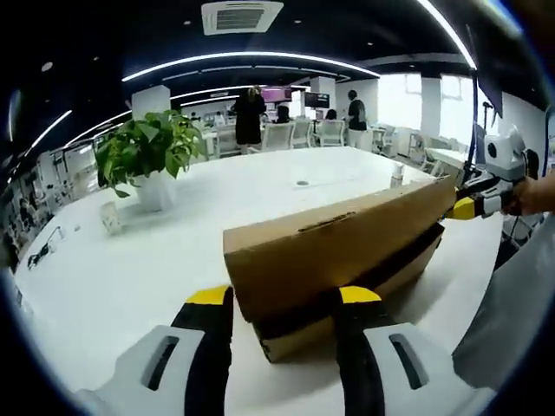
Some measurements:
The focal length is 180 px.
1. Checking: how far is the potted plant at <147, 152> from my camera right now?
35.5 centimeters
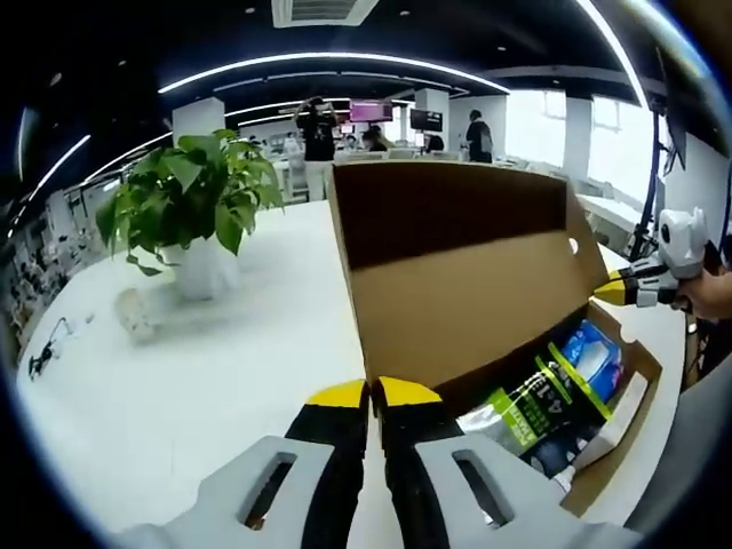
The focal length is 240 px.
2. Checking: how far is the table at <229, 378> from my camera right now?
24.4 centimeters
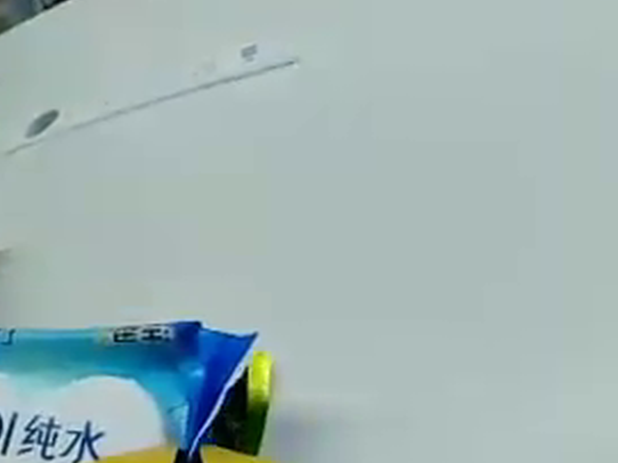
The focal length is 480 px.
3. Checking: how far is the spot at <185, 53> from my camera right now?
41.4 centimeters
